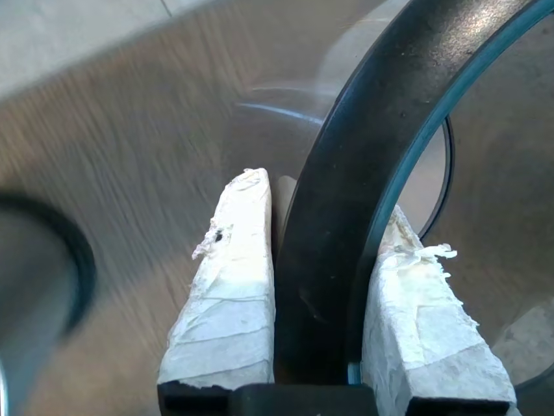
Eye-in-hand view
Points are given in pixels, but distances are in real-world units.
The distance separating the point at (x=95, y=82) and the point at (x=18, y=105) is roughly 10 cm.
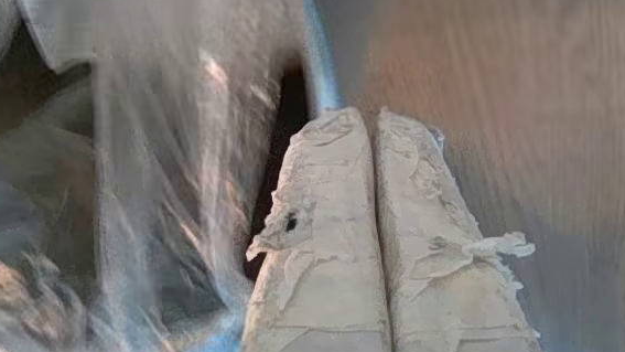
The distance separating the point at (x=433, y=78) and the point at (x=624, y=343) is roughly 32 cm.
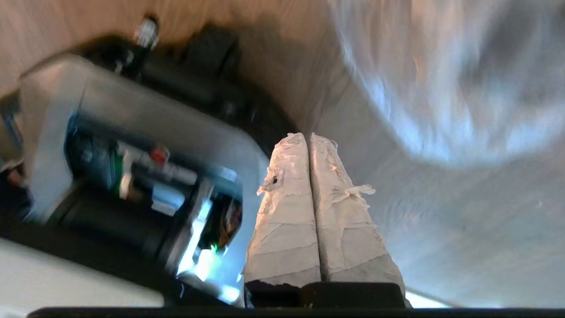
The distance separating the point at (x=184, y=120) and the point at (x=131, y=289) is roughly 21 cm.
